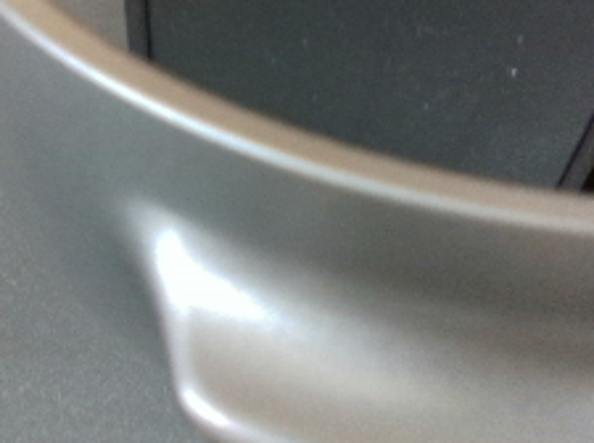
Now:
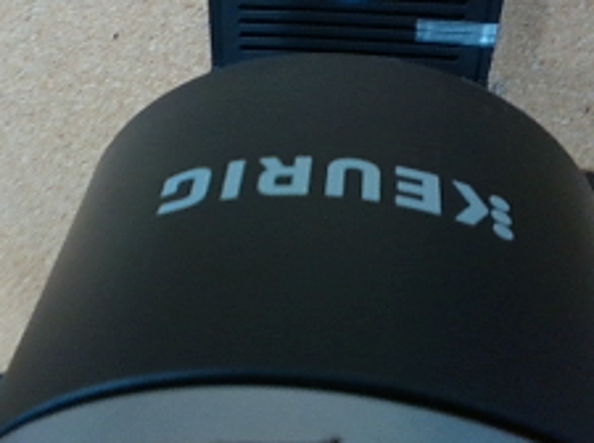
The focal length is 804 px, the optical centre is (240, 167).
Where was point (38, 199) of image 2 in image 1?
out of view
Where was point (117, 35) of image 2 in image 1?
out of view
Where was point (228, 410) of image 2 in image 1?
moved
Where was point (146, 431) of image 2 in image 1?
moved
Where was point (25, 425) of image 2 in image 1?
moved
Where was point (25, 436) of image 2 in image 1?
moved
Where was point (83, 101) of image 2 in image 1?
out of view
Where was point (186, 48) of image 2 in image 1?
out of view
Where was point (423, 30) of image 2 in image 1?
out of view
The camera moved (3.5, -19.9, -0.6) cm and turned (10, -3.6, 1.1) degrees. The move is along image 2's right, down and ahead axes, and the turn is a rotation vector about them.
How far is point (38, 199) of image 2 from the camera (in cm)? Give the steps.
Same point in image 1: out of view, so can't triangulate
Depth by eye ≈ 46.6 cm
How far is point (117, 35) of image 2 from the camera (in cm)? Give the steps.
Same point in image 1: out of view, so can't triangulate
Depth by eye ≈ 39.1 cm
